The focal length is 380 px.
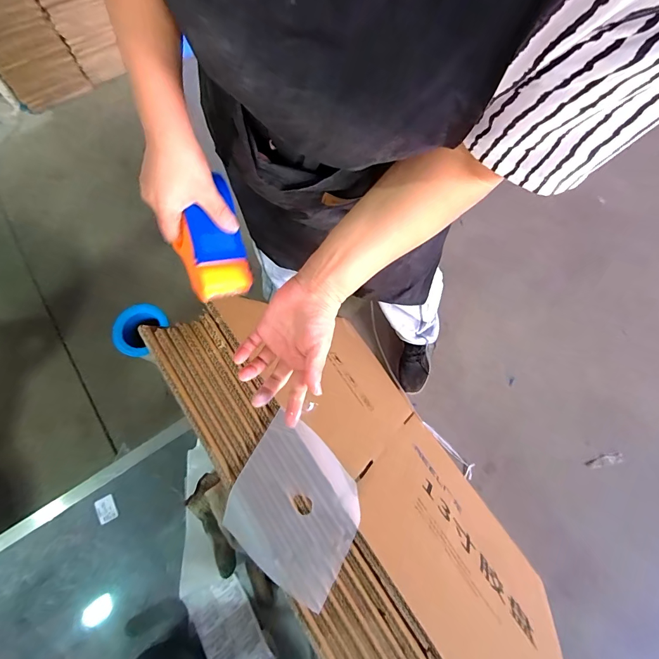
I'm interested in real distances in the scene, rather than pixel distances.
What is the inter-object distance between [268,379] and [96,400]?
895mm

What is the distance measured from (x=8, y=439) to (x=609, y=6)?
1.492 m

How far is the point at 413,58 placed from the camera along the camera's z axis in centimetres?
20.3

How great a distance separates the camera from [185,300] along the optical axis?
4.181ft

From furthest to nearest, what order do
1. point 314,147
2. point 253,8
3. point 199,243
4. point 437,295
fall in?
1. point 437,295
2. point 199,243
3. point 314,147
4. point 253,8

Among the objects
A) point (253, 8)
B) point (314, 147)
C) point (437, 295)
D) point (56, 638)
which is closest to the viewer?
point (253, 8)

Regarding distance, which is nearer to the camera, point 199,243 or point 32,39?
point 199,243

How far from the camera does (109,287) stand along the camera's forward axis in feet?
3.974

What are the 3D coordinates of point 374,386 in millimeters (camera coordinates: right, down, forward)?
(133, 168, 1100)

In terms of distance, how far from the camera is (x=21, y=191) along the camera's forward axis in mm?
1245

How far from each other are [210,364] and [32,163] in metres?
1.293

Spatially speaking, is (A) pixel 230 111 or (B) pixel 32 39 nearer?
(A) pixel 230 111

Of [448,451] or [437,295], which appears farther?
[448,451]

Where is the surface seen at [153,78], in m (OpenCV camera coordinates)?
(-0.162, -0.231, 0.345)

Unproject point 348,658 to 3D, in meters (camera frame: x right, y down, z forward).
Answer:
(0.022, 0.372, 0.425)

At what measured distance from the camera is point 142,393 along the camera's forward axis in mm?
1150

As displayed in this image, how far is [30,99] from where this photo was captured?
1.321m

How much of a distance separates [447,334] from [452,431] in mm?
317

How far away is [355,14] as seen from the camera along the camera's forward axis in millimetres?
199

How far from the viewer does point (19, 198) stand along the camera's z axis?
4.055ft

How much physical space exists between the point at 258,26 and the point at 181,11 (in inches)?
2.83

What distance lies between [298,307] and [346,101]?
0.207 meters

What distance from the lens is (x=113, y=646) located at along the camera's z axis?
22.37 inches
